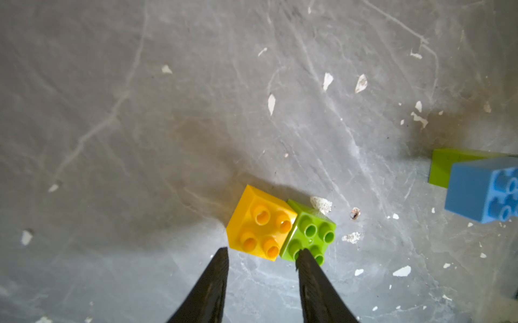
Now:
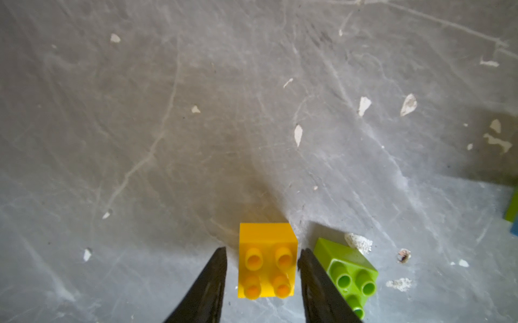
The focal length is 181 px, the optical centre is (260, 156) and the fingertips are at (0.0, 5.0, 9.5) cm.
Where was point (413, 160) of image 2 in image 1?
[363, 131]
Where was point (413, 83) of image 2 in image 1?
[365, 65]
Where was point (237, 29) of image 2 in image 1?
out of view
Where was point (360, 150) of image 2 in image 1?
[324, 121]
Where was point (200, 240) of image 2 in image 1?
[173, 211]
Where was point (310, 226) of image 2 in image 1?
[281, 191]
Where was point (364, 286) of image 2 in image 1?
[326, 236]
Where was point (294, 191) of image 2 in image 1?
[267, 158]
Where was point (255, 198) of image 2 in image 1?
[230, 165]
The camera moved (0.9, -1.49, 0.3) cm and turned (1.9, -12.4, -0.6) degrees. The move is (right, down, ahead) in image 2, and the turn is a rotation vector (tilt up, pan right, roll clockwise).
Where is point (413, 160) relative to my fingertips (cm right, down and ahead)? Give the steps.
Same point in image 1: (363, 131)
Lens distortion: small, but non-square pixels can throw off triangulation
Depth: about 11.8 cm
Right of the camera = (x - centre x) * depth / focal length = (413 - 260) * 11.8 / 181 = 10.0 cm
Down from the camera = (y - centre y) * depth / focal length = (160 - 156) * 11.8 / 181 = 0.3 cm
From the fingertips = (right, down, depth) - fingertips = (10.0, 0.3, 11.8) - (0.0, 5.0, 9.5) = (10.0, -4.7, 2.3) cm
Would the fingertips close on that exact spot? no
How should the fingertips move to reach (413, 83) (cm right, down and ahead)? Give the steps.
Same point in image 1: (365, 65)
Lens distortion: small, but non-square pixels can throw off triangulation
Depth: about 11.0 cm
Right of the camera: about 9.3 cm
Down from the camera: about -4.2 cm
From the fingertips = (right, down, depth) - fingertips = (9.3, -4.2, 11.0) - (0.0, 5.0, 9.5) = (9.3, -9.2, 1.5) cm
Would the fingertips close on that exact spot? no
